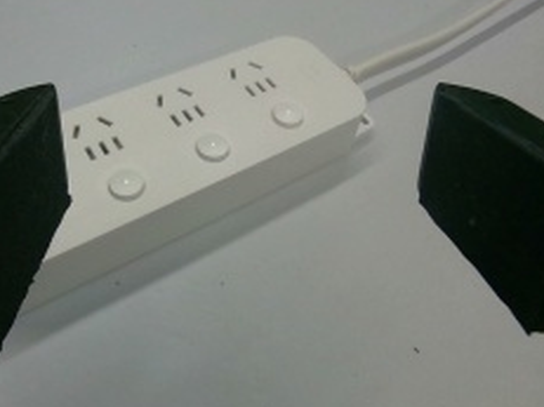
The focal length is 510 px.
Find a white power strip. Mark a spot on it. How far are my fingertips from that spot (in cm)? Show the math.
Where the fingertips would meet: at (232, 117), depth ≈ 10.8 cm
White power strip: at (189, 144), depth ≈ 22.8 cm
Ahead = object depth − fingertip depth = 22.8 − 10.8 = 12.0 cm
Right of the fingertips ≈ -1.4 cm
Down from the fingertips ≈ 0.7 cm
Straight-line distance = √(ahead² + right² + down²) = √(12.0² + (-1.4)² + 0.7²) = 12.1 cm
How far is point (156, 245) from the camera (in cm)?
22.7
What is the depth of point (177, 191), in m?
0.212
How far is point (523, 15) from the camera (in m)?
0.381
